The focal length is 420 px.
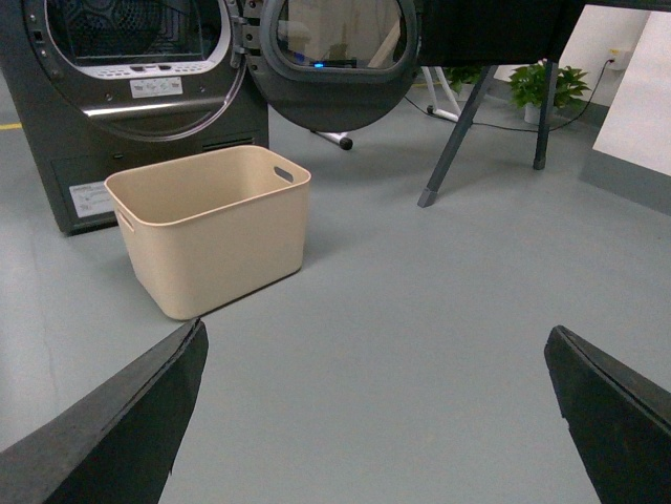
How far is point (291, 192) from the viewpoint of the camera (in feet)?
2.850

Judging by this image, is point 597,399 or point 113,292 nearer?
point 597,399

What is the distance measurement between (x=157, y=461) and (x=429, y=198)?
1.378 m

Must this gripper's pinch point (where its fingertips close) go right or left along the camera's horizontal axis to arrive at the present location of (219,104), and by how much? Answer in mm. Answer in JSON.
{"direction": "left", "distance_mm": 318}

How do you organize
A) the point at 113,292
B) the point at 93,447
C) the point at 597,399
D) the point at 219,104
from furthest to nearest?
the point at 219,104
the point at 113,292
the point at 597,399
the point at 93,447

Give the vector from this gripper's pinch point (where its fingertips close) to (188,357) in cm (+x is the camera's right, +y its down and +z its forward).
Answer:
(-4.1, 0.3, -1.3)

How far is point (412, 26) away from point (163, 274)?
966 millimetres

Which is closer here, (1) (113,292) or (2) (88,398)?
(2) (88,398)

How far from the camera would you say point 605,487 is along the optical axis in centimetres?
8.0

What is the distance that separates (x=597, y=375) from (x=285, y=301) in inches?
34.76

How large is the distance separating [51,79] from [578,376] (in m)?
1.142

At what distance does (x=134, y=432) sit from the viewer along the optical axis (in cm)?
7.1

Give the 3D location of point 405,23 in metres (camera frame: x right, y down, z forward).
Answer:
(0.202, -0.672, 1.193)

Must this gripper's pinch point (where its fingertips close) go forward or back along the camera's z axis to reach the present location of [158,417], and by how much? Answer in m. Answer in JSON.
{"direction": "back", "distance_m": 0.023}

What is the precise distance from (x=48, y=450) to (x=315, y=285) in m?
0.949

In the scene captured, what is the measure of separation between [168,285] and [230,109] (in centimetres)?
55.8

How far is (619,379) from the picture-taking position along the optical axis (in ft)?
0.258

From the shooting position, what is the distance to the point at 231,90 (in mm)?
1112

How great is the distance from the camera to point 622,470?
0.077 m

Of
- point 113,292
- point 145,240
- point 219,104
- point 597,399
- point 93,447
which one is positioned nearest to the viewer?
point 93,447

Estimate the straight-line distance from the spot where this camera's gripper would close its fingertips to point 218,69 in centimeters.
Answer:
113.9

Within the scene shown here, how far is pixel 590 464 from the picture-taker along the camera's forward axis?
0.284 feet

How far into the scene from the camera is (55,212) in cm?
102.3

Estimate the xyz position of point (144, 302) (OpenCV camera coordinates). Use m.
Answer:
(-0.413, 0.097, 0.902)

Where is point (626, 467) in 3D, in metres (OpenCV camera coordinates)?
(0.054, 0.039, 0.076)

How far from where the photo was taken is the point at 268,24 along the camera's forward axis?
1.038 m

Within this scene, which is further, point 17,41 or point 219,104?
point 219,104
